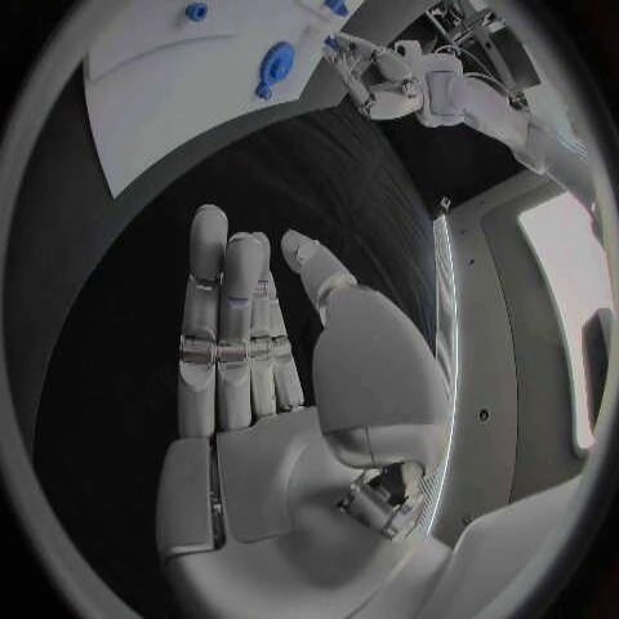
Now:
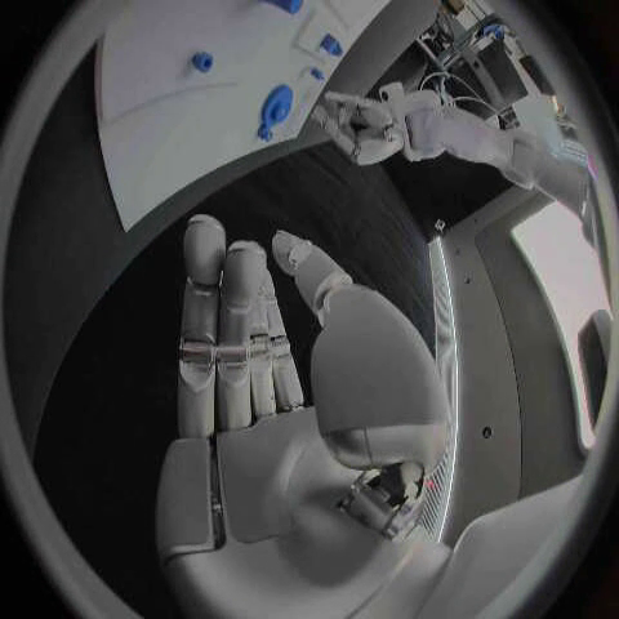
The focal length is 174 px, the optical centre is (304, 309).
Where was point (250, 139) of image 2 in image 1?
[248, 98]
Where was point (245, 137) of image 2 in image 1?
[243, 95]
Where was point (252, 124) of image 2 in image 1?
[250, 81]
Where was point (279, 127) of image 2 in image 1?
[279, 86]
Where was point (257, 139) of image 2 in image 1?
[255, 98]
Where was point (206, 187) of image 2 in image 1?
[201, 149]
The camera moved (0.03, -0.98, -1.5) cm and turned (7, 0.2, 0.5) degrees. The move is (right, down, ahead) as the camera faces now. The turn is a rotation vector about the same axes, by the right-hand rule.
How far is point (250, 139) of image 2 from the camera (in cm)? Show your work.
In image 1: (248, 98)
Lens distortion: too large to triangulate
Depth by eye ≈ 23.3 cm
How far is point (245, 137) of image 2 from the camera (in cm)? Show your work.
In image 1: (243, 95)
Lens distortion: too large to triangulate
Depth by eye ≈ 21.8 cm
